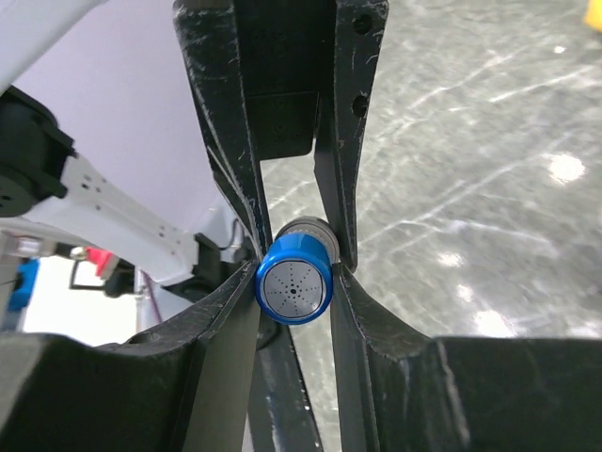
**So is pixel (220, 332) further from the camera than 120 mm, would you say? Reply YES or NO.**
NO

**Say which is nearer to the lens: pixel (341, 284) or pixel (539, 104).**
Pixel (341, 284)

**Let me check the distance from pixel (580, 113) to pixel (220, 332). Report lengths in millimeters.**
348 mm

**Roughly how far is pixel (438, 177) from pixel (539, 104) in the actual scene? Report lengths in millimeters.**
109 mm

